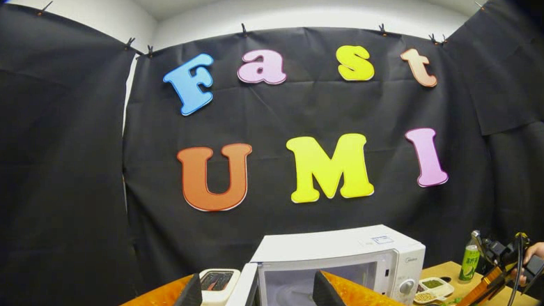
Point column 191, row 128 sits 0.92 m from the camera.
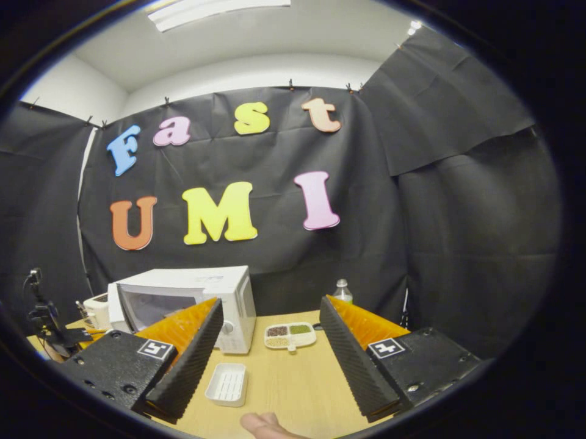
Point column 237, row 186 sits 0.86 m from the camera.
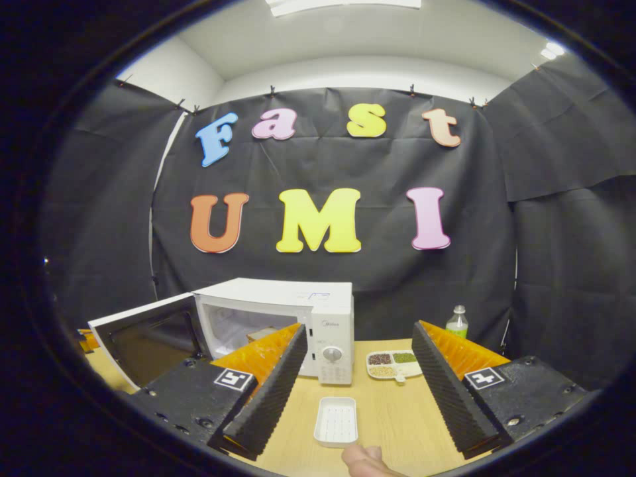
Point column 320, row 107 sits 0.87 m from the camera.
